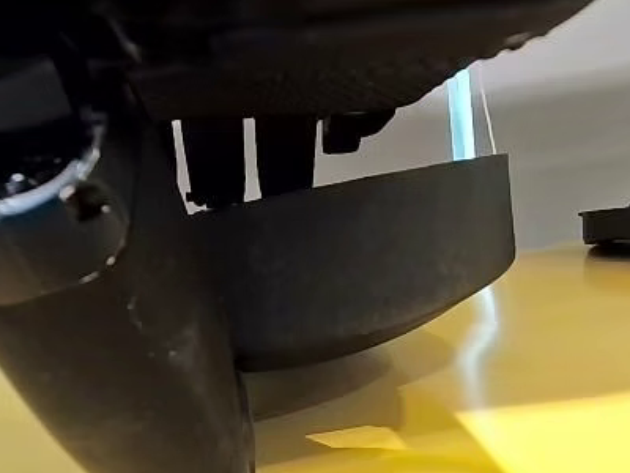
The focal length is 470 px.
Seen from the camera, of the spot at pixel <304, 361> and the spot at pixel <213, 311> the further one is the spot at pixel <304, 361>.
The spot at pixel <396, 342> and the spot at pixel <213, 311> sit about 14.4 cm from each other.
The camera is separated from the spot at pixel <208, 312> by 6.6 cm.
